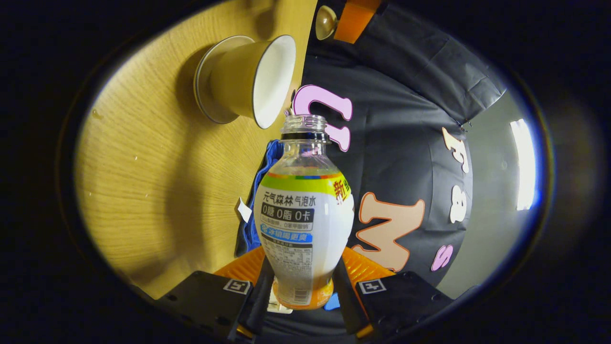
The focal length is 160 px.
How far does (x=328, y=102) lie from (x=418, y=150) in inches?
20.98

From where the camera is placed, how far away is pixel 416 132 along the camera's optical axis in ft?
2.166

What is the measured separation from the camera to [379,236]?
1.695 ft

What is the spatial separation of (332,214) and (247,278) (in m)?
0.072

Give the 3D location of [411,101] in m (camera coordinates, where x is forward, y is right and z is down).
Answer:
(0.661, 0.633, -0.510)

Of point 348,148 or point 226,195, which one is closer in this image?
point 226,195

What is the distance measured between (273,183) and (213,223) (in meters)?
0.184

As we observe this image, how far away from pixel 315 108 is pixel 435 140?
0.732m

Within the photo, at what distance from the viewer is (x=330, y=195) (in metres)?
0.074

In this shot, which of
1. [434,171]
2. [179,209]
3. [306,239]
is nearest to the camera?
[306,239]

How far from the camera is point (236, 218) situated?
28.0cm

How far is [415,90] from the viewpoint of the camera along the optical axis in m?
0.640

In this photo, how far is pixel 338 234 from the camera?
0.076m

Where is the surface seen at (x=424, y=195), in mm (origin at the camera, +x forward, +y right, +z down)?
(556, 552, 104)

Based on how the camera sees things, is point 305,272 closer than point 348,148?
Yes

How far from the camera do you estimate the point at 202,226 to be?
0.159 meters

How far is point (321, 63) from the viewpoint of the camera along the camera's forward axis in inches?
25.01

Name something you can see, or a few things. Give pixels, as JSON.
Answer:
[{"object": "uncapped water bottle", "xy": [304, 210]}]
